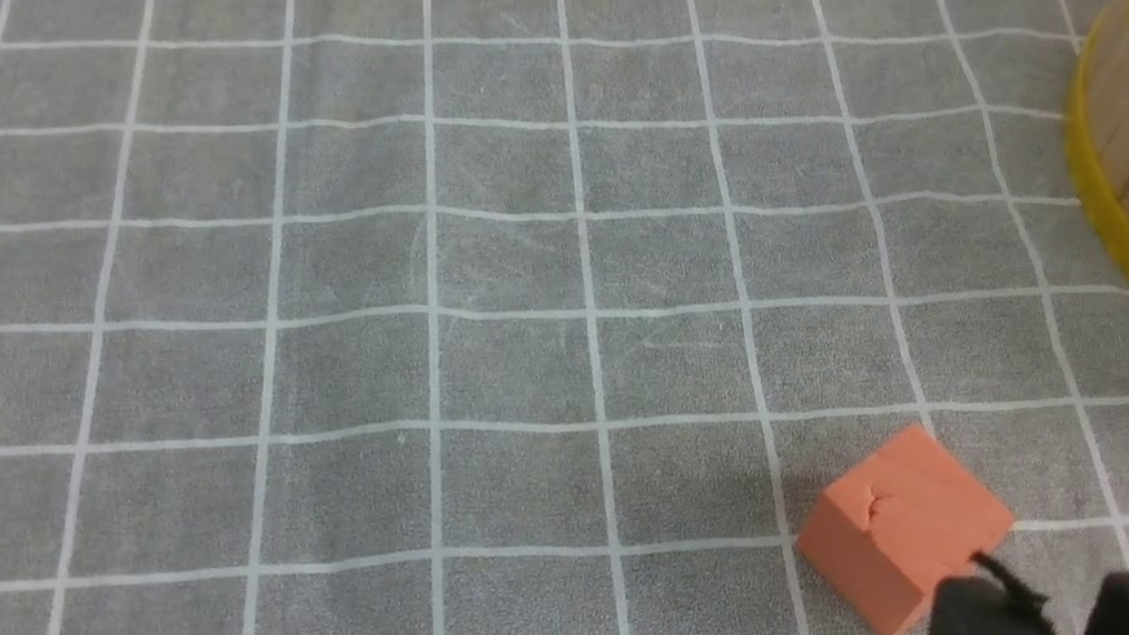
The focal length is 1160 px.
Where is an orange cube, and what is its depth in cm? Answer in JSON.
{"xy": [899, 525], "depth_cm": 28.6}
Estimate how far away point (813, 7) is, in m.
0.435
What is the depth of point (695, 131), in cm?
39.7
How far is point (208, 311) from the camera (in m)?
0.342
